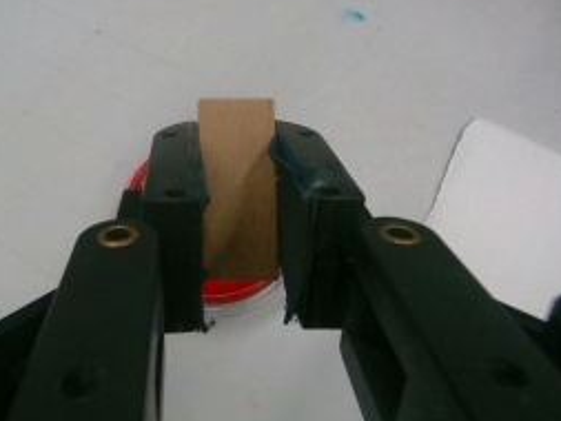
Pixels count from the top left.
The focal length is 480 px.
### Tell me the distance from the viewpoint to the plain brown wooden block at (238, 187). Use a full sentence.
The camera is separated from the plain brown wooden block at (238, 187) by 10 cm.

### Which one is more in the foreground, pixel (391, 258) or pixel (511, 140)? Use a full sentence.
Between pixel (391, 258) and pixel (511, 140), the one more in the foreground is pixel (391, 258).

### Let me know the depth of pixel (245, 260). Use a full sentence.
Along the camera's viewing axis, pixel (245, 260) is 10 cm out.

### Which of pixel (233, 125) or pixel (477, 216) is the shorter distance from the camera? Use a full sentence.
Between pixel (477, 216) and pixel (233, 125), the nearer to the camera turns out to be pixel (233, 125).

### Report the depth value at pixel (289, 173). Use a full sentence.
Pixel (289, 173) lies at roughly 9 cm from the camera.

